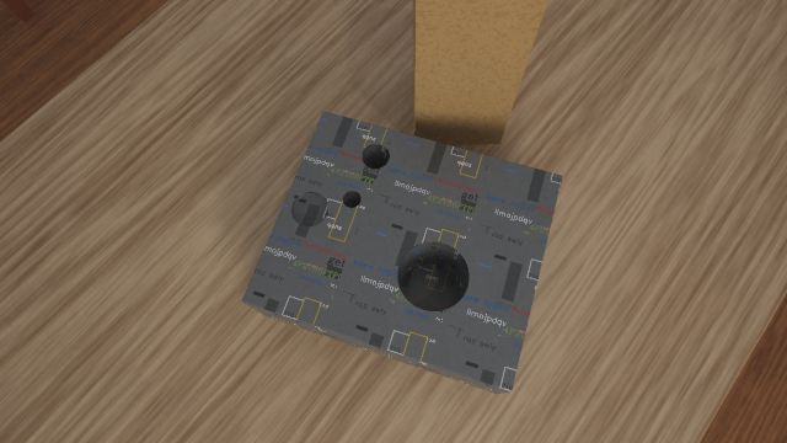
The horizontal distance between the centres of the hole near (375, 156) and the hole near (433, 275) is 9 centimetres.
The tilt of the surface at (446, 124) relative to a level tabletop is 90°.
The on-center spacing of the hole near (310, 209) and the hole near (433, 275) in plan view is 9 centimetres.
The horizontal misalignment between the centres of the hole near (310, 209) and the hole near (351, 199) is 3 centimetres.
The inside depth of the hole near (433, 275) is 5 centimetres.
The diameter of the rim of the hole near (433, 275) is 4 centimetres.
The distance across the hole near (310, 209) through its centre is 2 centimetres.
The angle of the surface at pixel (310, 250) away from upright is 90°.
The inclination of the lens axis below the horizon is 70°.
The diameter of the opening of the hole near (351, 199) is 1 centimetre.
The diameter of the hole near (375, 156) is 2 centimetres.
